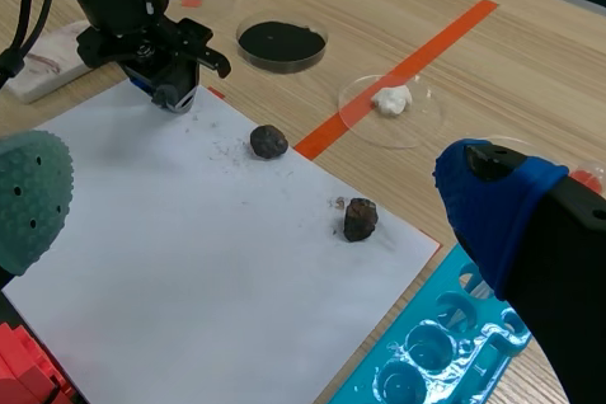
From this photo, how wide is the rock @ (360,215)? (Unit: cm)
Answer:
2.1
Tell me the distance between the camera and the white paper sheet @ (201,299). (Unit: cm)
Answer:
31.0
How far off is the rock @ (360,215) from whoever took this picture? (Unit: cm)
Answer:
33.6
